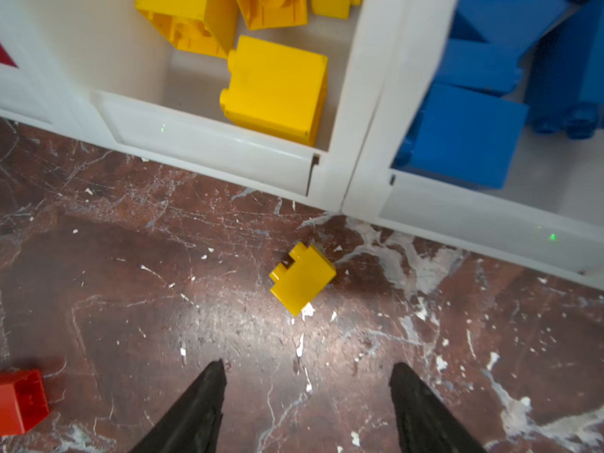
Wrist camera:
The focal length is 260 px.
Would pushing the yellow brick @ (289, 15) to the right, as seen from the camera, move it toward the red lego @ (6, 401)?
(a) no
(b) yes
a
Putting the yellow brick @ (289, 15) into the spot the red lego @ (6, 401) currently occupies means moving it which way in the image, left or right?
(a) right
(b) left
b
